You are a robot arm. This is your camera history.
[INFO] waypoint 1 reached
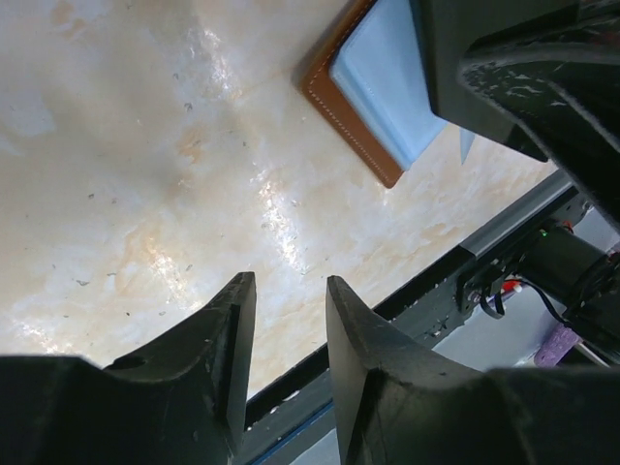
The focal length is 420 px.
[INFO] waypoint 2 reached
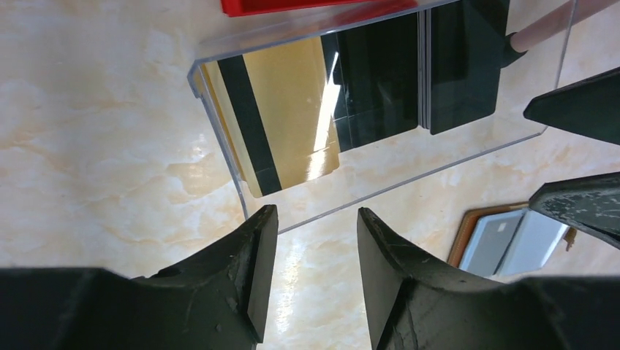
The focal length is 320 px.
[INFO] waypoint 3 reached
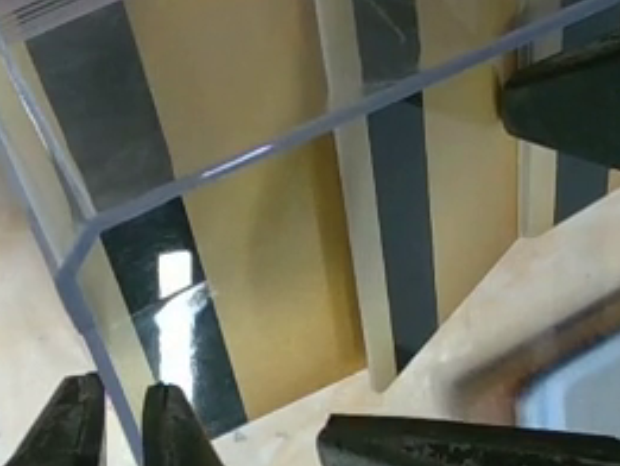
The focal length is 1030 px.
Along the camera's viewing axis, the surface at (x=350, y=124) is 15.2 cm out.
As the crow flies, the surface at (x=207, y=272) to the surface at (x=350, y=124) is 3.0 cm.
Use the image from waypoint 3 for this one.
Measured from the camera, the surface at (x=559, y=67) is 15.8 cm away.
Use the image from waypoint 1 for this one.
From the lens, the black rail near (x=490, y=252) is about 40.4 cm away.
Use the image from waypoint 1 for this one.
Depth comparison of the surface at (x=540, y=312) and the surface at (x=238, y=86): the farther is the surface at (x=540, y=312).
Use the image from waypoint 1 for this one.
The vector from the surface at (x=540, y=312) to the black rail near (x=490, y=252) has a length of 36.9 cm.
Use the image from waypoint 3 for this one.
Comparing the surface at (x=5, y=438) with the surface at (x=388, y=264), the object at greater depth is the surface at (x=388, y=264).
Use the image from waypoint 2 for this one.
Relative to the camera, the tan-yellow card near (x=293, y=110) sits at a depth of 17.8 cm.
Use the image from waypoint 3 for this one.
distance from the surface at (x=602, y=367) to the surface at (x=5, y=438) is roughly 17.6 cm
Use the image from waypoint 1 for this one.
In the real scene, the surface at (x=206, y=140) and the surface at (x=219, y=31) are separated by 4.0 cm, point to point.
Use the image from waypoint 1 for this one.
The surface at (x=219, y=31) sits 14.1 cm from the camera.
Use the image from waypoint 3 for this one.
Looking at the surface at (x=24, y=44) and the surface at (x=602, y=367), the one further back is the surface at (x=602, y=367).
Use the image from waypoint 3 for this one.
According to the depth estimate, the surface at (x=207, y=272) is 15.5 cm from the camera.
